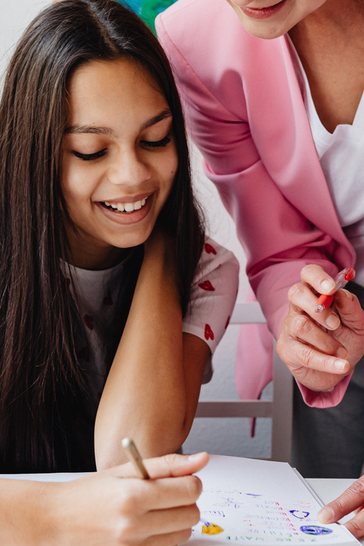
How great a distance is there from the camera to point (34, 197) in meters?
1.07

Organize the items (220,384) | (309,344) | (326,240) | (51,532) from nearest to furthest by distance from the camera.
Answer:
(51,532), (309,344), (326,240), (220,384)

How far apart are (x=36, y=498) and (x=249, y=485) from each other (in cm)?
24

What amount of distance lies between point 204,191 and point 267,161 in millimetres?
599

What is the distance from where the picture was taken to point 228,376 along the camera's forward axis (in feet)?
6.00

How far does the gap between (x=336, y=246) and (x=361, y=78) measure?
0.83 ft

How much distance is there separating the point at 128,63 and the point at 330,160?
0.98 ft

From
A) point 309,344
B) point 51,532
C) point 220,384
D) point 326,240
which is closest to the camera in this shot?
point 51,532

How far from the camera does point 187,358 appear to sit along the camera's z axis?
1125 mm

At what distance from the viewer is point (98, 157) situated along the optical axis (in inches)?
42.0

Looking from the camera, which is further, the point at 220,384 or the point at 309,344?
the point at 220,384

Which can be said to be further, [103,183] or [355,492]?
[103,183]

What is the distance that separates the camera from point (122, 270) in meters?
1.25

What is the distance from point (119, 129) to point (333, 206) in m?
0.31

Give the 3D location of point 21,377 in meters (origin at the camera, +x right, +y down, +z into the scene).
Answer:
(-0.21, 0.13, 1.08)

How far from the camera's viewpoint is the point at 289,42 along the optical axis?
1.04m

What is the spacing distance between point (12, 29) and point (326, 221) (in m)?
0.92

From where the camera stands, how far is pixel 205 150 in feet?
3.97

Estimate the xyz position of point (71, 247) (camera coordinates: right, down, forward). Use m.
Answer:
(-0.16, -0.04, 1.20)

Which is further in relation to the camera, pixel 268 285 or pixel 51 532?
pixel 268 285

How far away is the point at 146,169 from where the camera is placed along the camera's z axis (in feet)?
3.49

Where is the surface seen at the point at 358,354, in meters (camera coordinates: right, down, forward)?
(0.21, 0.10, 1.01)

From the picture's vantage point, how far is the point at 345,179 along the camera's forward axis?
1.09 meters
